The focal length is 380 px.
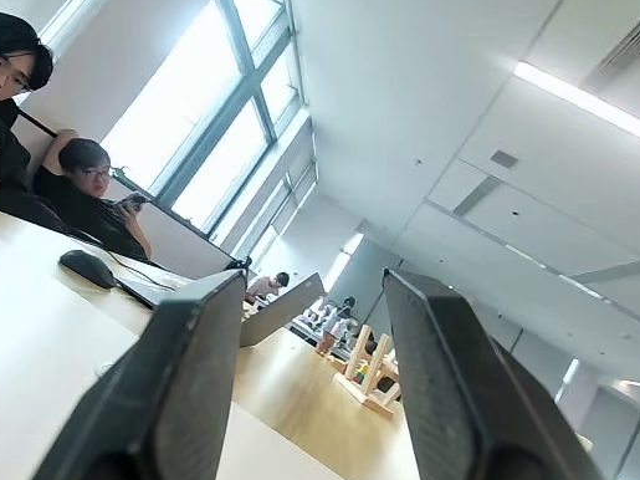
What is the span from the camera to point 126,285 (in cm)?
82.9

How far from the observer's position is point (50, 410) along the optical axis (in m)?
0.23

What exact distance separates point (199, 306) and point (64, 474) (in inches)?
1.31

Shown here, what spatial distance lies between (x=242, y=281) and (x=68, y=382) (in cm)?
27.0

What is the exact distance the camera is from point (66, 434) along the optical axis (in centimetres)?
5.1

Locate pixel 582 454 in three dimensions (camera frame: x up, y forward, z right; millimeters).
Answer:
(-30, 51, 36)

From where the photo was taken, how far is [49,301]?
0.42 meters

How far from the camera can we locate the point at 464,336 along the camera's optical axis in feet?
0.22

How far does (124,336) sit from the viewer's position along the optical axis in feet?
1.52

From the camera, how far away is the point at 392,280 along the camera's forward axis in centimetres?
9.8

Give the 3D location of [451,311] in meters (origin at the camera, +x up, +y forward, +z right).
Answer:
(-0.014, 0.072, 0.025)

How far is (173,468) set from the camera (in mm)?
58

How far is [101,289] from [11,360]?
1.589 feet

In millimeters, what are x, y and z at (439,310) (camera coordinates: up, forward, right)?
(-13, 72, 23)

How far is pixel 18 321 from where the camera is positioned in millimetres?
330
